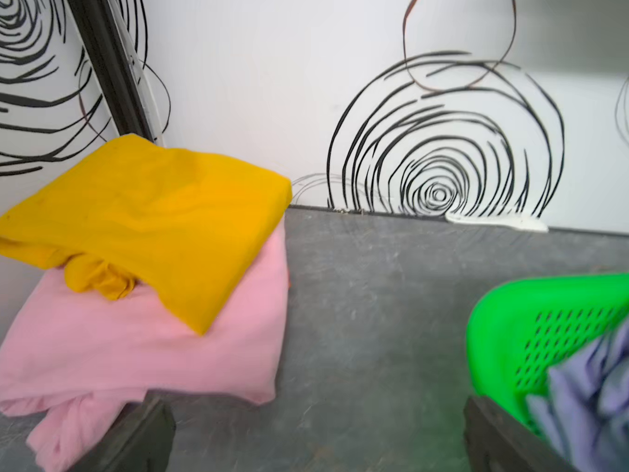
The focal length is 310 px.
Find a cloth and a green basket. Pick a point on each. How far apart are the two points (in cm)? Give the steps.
Cloth: at (169, 218), depth ≈ 24.9 cm
Green basket: at (534, 322), depth ≈ 21.9 cm
Offset in the image plane ≈ 28.0 cm
Depth offset = 24.9 - 21.9 = 3.0 cm
Straight-line distance = sqrt(offset in the image plane^2 + depth offset^2) = sqrt(28.0^2 + 3.0^2) = 28.2 cm
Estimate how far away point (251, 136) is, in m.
0.452
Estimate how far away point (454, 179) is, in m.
0.441
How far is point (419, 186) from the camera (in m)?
0.454
